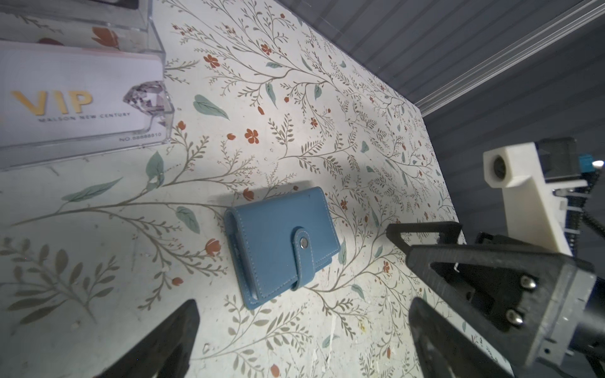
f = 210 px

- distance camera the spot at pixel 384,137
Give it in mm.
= 435
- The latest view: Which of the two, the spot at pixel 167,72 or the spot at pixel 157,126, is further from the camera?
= spot at pixel 167,72
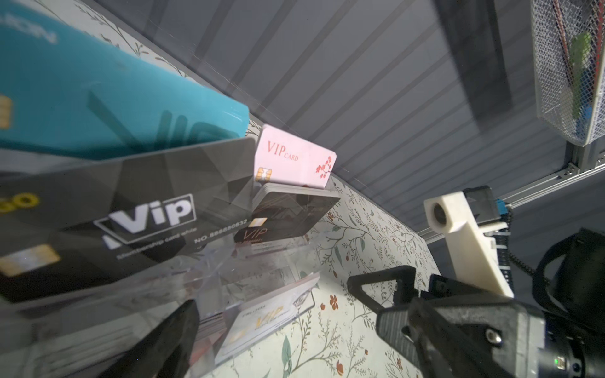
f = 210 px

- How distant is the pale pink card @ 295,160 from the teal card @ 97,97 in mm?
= 103
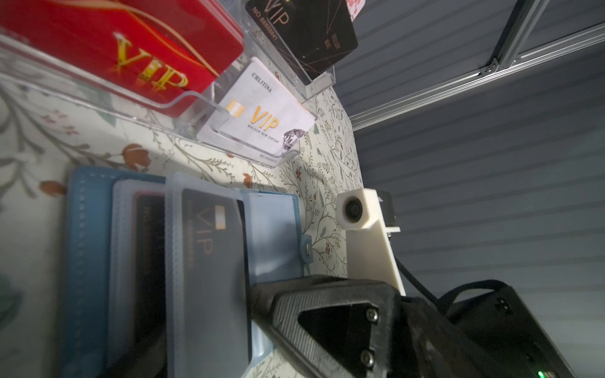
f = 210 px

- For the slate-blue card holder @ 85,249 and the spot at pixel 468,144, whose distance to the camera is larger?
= spot at pixel 468,144
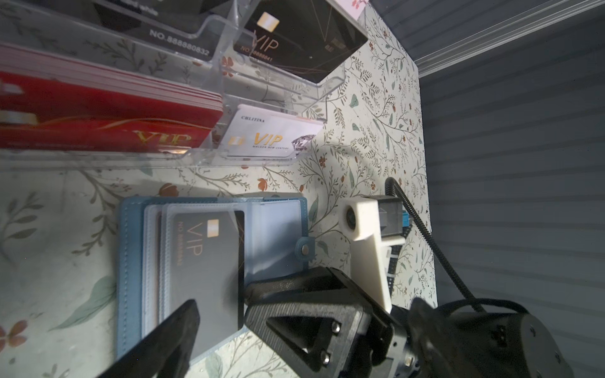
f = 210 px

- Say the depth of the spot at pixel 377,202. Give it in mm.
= 172
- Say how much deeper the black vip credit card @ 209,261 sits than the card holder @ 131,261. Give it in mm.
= 29
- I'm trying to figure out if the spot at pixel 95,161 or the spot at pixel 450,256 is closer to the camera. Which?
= spot at pixel 95,161
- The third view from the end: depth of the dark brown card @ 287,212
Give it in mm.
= 145
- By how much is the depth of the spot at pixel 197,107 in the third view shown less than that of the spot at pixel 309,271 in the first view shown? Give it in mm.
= 77
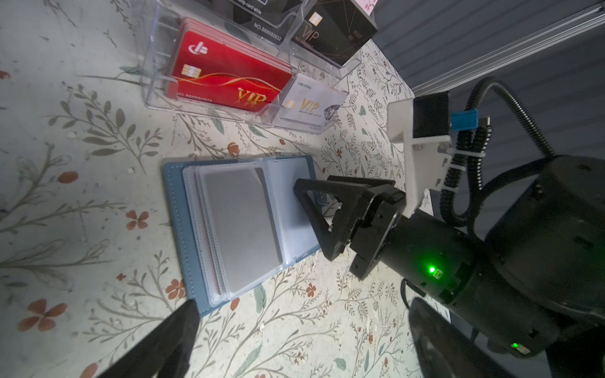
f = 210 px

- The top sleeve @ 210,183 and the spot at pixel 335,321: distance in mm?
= 210
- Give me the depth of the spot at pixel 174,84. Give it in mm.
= 148
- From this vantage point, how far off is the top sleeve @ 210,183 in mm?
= 159
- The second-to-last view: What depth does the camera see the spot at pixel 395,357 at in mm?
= 143
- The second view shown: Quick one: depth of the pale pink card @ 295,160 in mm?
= 150
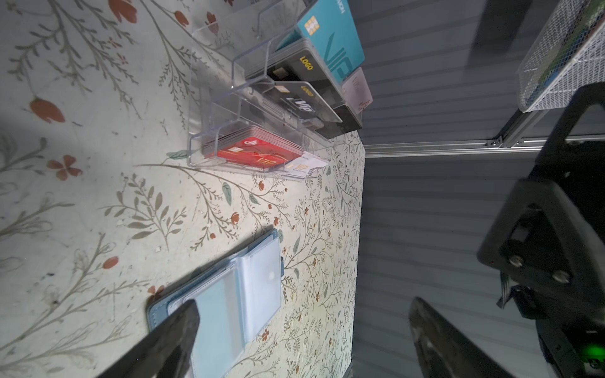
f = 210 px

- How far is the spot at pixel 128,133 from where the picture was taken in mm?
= 136
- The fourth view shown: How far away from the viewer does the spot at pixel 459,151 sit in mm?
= 605
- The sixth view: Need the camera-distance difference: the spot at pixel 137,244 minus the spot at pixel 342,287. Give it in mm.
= -465
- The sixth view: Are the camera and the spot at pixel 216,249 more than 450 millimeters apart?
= No.
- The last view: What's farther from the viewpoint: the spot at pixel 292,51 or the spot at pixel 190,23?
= spot at pixel 190,23
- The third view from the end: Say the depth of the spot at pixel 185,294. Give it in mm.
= 137
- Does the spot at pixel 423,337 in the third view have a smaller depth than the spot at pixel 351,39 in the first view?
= Yes.
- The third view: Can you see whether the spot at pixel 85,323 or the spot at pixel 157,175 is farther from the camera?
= spot at pixel 157,175
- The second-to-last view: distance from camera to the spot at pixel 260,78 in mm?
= 173
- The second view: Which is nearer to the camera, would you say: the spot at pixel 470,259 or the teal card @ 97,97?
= teal card @ 97,97
